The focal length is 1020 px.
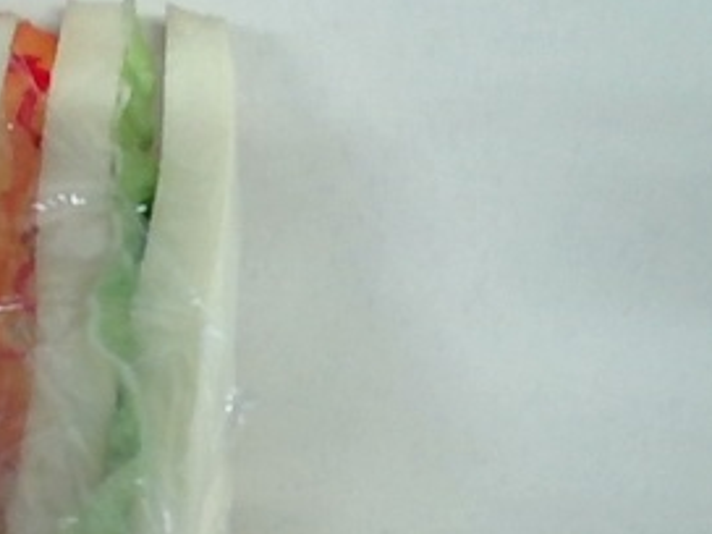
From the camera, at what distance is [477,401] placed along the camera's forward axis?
0.714ft

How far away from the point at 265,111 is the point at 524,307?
0.07 m

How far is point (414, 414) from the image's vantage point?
21.6 cm

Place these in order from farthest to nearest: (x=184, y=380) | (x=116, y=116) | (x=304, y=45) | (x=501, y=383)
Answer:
(x=501, y=383), (x=304, y=45), (x=116, y=116), (x=184, y=380)

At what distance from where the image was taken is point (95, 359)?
129 millimetres

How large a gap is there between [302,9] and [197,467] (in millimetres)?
99

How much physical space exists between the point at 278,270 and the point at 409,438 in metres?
0.05

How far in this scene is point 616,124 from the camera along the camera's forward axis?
0.21m

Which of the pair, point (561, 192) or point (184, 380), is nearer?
point (184, 380)

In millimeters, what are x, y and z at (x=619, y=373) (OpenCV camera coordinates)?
(54, 22, 222)

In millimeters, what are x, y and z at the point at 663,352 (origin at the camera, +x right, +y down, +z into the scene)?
(63, 18, 223)

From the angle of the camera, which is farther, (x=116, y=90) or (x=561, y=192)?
(x=561, y=192)

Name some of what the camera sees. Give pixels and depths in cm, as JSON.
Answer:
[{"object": "wrapped sandwich", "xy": [58, 338], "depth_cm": 12.9}]

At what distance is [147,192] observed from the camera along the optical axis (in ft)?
0.49

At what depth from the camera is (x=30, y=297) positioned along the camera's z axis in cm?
13.2

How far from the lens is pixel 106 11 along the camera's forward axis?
0.17m

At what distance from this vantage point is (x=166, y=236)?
143mm

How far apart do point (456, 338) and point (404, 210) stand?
0.096ft
